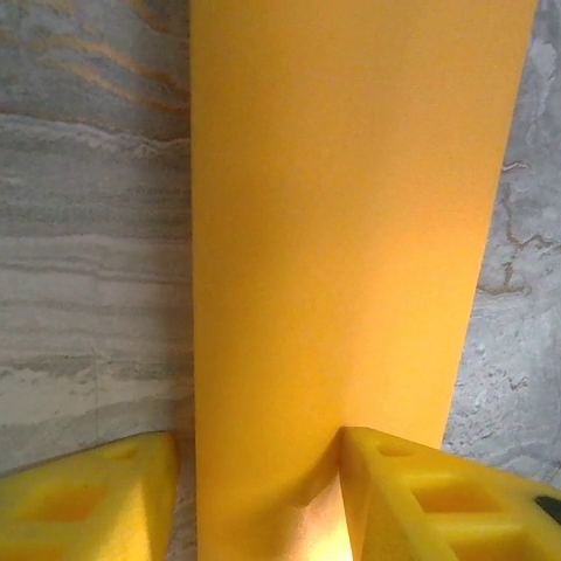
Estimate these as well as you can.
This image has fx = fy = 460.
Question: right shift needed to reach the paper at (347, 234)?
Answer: yes

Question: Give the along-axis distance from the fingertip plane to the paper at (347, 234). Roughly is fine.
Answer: ~0.01 meters

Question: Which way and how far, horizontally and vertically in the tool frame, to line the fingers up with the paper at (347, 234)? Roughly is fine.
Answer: right 0.02 meters and up 0.04 meters

